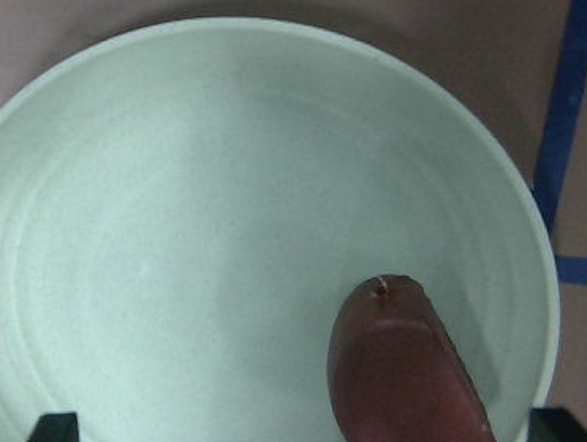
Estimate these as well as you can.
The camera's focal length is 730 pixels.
Tell me if the surface at <435, 179> is beyond 0.3 m from the camera. (yes/no)
no
From where this photo was taken, how far away is the surface at <192, 381>? Answer in metres. Digits only.
0.263
Give me the range from the camera to the surface at <269, 26>. Answer in metres. Digits only.
0.195
Estimate the distance between the camera and the surface at <391, 97>. Answer in metres. Digits only.
0.213
Let me check the distance from the surface at <435, 179> to the surface at <269, 26>. Answer in metres. Digits only.
0.075
Between the surface at <149, 144> and the surface at <282, 30>, which is at greater depth?
surface at <149, 144>
what is distance of the surface at <16, 11> to the camera
Answer in metres. Digits only.
0.219
